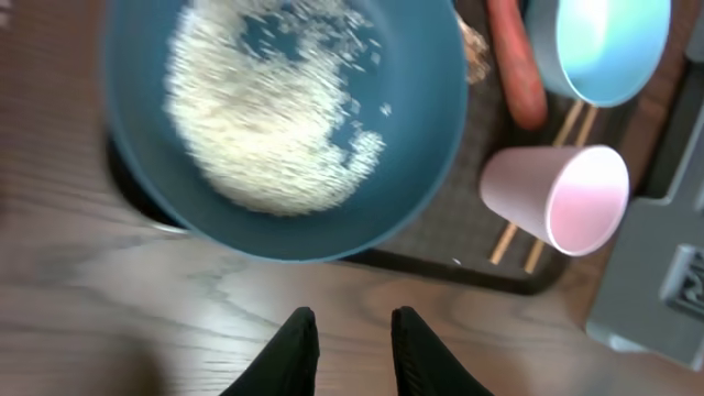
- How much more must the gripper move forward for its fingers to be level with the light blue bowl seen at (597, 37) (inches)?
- 10.5 inches.
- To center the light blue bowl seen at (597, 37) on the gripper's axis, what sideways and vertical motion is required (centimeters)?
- Right 21.1 centimeters; up 6.2 centimeters.
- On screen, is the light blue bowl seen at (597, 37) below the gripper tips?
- No.
